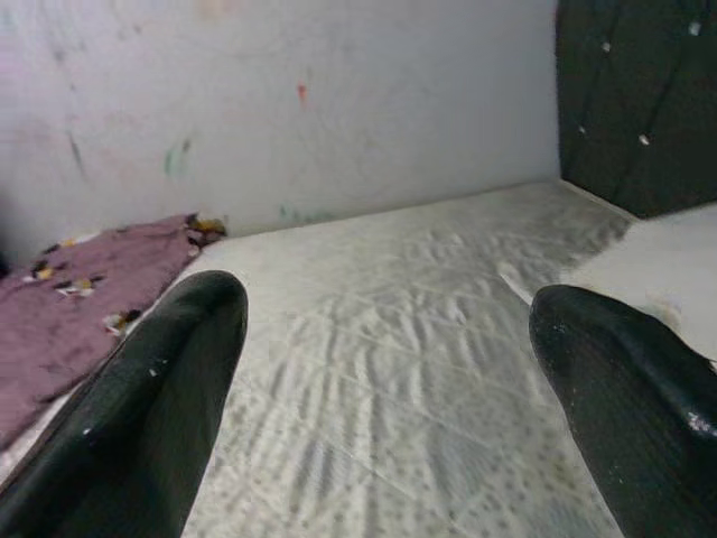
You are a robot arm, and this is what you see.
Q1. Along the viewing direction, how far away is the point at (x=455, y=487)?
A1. 45.6 centimetres.

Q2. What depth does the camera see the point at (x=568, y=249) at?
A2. 90.5 centimetres.

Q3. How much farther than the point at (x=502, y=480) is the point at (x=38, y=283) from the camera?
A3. 84.4 centimetres.

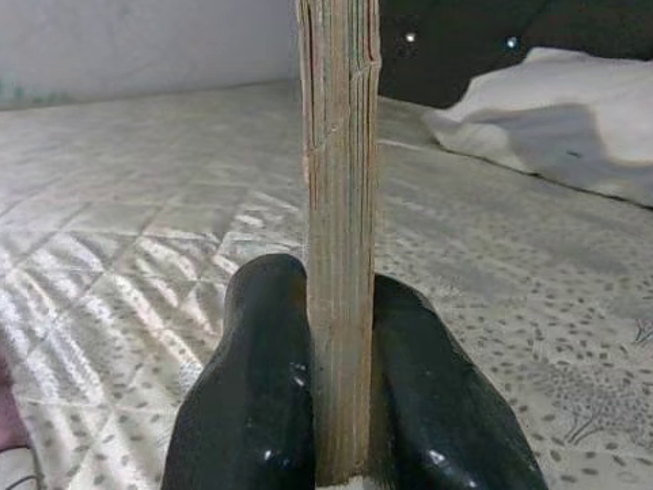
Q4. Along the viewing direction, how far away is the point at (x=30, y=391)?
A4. 39.7 centimetres.

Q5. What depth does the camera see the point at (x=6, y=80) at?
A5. 120.5 centimetres.

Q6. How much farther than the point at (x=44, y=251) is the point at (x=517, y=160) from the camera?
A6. 37.7 centimetres.

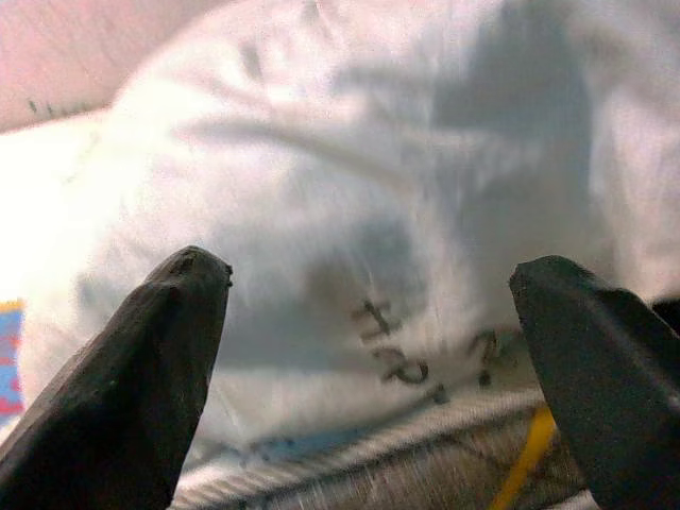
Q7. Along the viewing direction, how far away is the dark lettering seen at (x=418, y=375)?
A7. 18.4 centimetres.

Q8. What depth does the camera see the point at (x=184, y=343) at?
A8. 7.5 centimetres.

